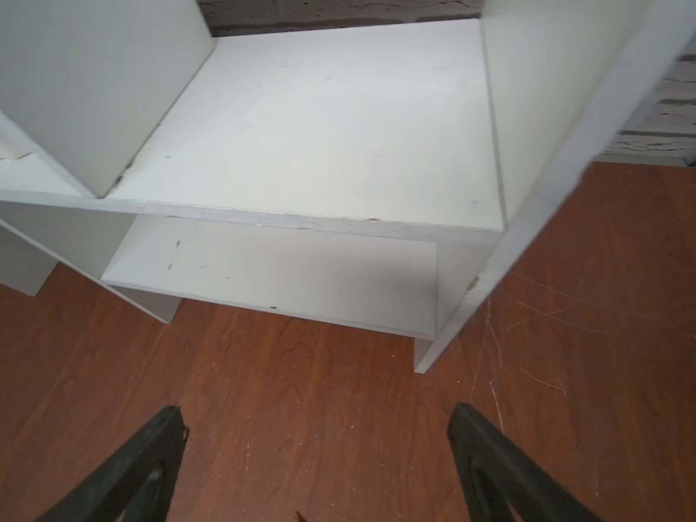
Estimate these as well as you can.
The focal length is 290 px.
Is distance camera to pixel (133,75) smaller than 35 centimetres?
Yes
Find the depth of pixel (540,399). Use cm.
31
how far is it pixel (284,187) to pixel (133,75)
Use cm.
11
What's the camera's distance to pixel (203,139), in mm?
153
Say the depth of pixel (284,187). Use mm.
131
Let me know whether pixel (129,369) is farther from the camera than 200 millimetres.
Yes
